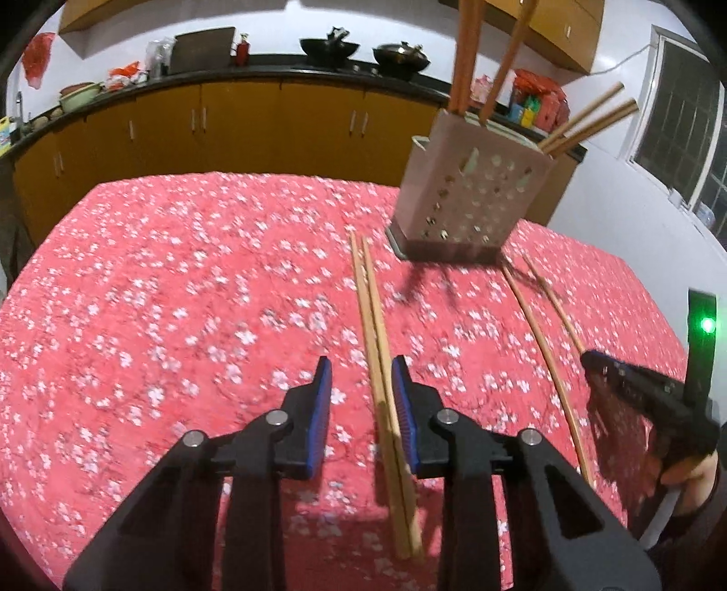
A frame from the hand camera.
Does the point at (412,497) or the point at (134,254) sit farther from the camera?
the point at (134,254)
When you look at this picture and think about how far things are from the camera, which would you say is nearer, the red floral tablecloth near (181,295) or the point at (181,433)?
the point at (181,433)
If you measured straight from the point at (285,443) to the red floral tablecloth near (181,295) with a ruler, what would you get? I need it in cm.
16.7 centimeters
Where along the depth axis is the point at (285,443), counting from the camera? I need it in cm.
6.9 centimeters
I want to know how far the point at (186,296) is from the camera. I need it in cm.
18.2 centimeters
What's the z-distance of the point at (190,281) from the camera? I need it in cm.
19.3 centimeters
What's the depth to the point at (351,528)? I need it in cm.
10.5 centimeters
